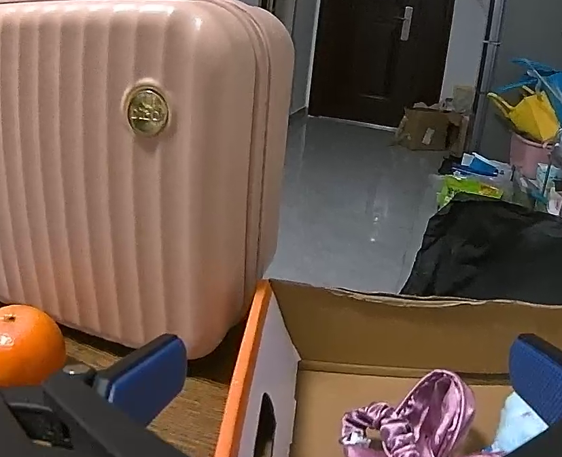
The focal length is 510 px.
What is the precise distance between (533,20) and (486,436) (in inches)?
104.20

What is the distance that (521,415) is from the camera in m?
0.256

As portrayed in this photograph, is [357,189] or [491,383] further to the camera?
[357,189]

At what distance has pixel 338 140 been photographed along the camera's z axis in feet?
13.008

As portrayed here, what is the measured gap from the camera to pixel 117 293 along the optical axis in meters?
0.317

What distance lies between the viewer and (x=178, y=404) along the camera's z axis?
30.9 cm

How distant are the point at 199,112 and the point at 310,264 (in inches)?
76.17

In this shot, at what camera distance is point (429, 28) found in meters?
4.049

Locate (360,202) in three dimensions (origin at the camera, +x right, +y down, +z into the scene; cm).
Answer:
(44.7, -14.8, 284.9)

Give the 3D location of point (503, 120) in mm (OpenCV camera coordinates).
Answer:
(1180, -583, 2497)

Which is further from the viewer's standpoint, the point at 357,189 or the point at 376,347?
the point at 357,189

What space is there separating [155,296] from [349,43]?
14.401 ft

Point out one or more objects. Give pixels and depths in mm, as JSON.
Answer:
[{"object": "brown cardboard box", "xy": [461, 324], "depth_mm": 325}, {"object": "shiny purple scrunchie", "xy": [410, 422], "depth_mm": 254}]

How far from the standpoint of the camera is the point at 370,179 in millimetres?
3196

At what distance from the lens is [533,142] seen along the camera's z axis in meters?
2.134

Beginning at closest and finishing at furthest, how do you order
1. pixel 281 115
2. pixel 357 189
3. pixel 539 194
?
pixel 281 115
pixel 539 194
pixel 357 189

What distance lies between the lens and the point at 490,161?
2526mm

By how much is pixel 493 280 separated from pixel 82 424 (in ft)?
3.426
